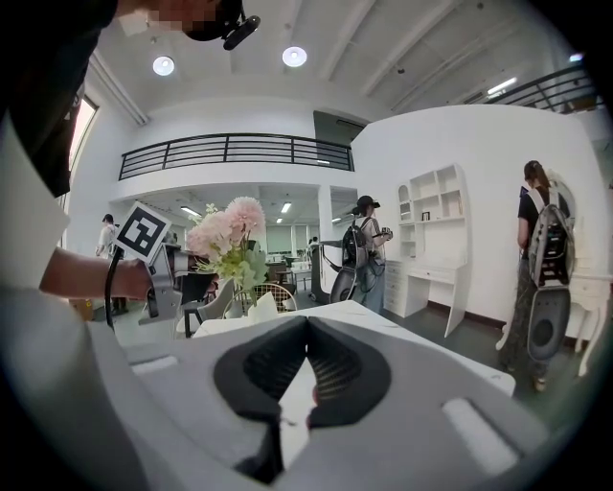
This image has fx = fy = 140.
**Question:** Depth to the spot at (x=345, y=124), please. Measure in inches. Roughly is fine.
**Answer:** It's roughly 192 in from the lens.

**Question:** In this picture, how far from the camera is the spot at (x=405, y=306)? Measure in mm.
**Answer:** 1635 mm from the camera.

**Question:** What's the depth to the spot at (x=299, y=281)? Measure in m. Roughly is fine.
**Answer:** Somewhere near 3.40 m.

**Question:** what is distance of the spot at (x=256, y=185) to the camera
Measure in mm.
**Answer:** The depth is 2875 mm.

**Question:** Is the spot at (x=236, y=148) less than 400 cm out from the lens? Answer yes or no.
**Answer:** yes

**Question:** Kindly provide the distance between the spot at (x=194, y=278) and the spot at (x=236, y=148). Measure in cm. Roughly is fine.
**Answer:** That's roughly 367 cm.

